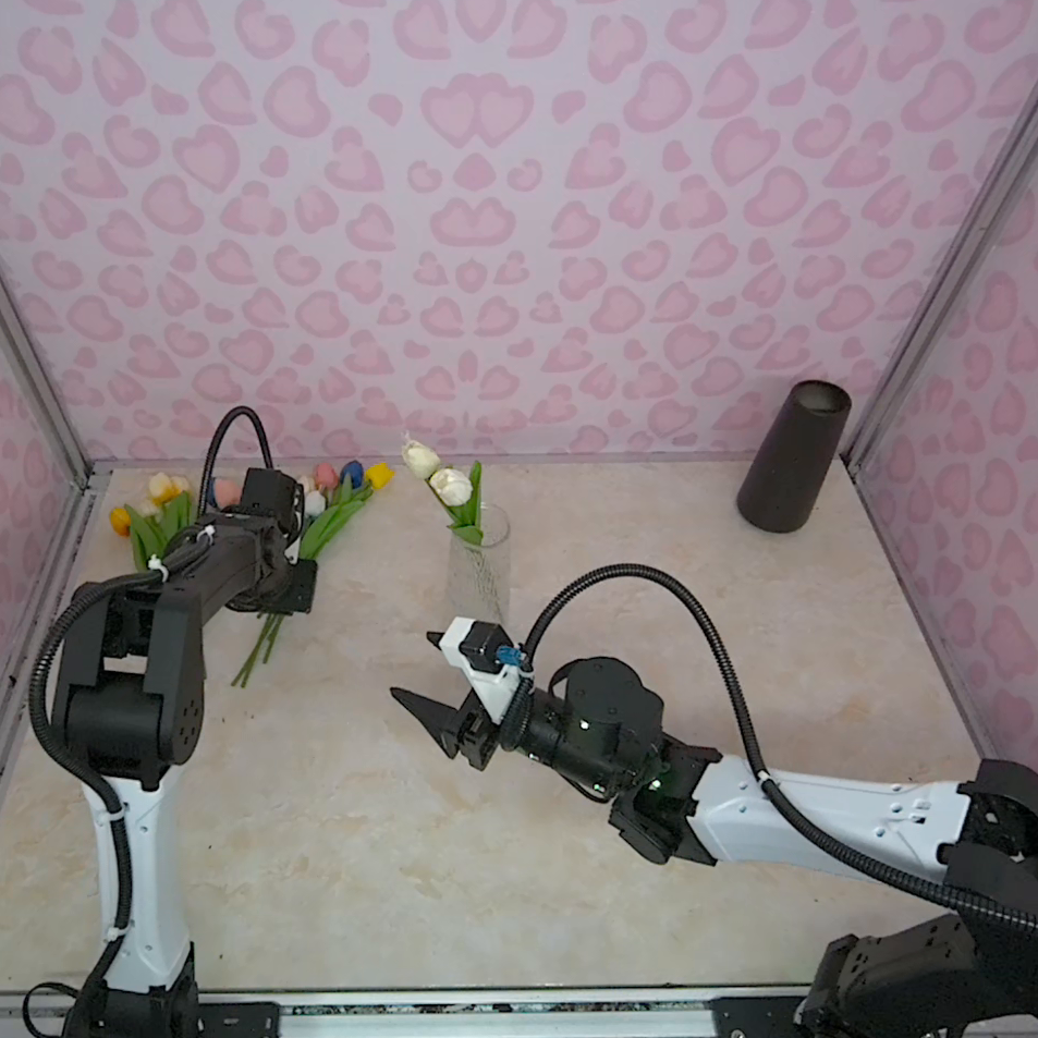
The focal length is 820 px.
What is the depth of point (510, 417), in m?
1.211
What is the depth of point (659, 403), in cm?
119.4
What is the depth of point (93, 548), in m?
1.138
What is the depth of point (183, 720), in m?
0.583
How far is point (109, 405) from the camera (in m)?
1.171
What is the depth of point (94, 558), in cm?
112.6
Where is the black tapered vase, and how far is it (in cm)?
(784, 479), 110.0 cm
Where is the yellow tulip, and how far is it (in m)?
(375, 479), 1.176 m
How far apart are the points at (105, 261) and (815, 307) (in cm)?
90.8
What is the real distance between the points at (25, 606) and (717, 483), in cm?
100.2
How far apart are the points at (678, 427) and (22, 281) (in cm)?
92.3
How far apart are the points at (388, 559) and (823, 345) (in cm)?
66.5
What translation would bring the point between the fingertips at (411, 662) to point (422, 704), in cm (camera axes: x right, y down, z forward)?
1.0, 2.7, -5.1
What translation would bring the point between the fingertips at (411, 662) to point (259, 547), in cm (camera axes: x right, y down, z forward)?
-14.5, -10.6, 2.9
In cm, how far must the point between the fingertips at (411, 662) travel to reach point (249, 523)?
20.4
